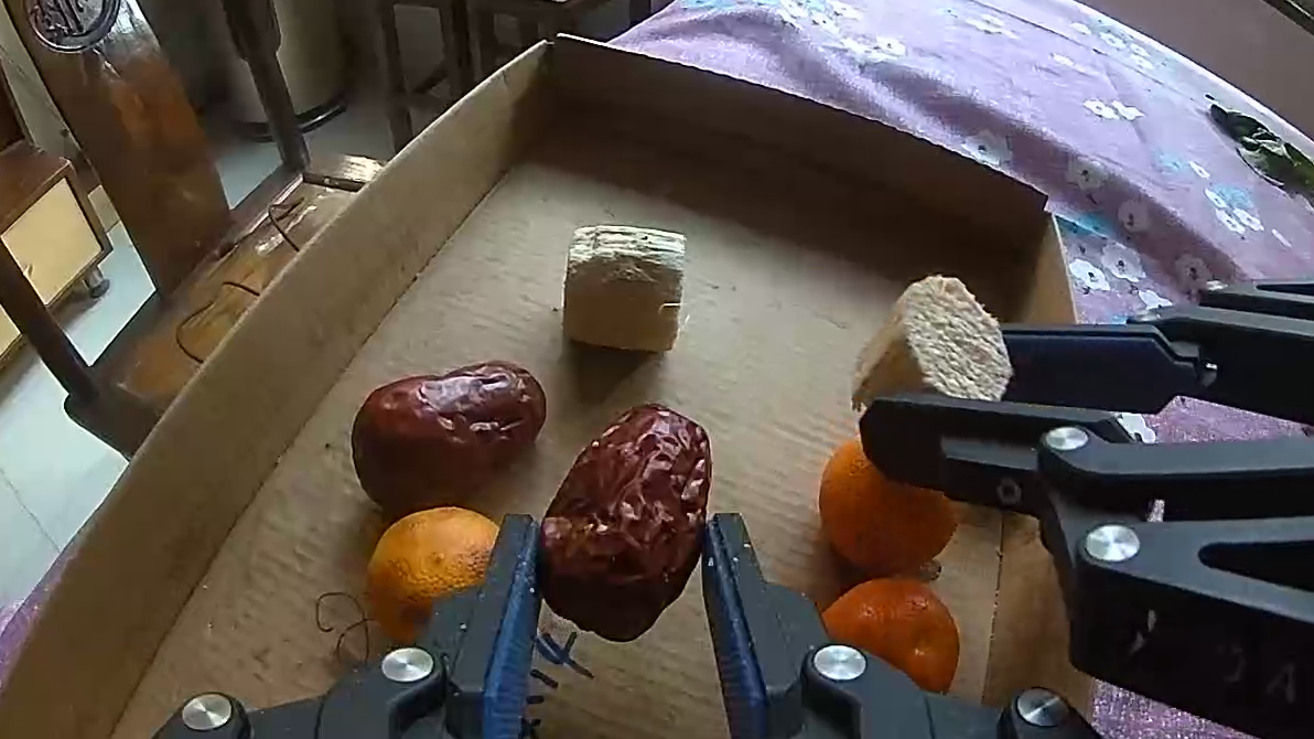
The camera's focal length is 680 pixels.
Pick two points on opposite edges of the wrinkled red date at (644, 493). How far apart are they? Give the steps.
True span ≈ 4.3 cm
Edges: (575, 626), (685, 415)
Apparent span = √((685 − 575)² + (626 − 415)²) = 238 px
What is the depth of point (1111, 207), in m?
0.267
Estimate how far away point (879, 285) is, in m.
0.222
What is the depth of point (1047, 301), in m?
0.196
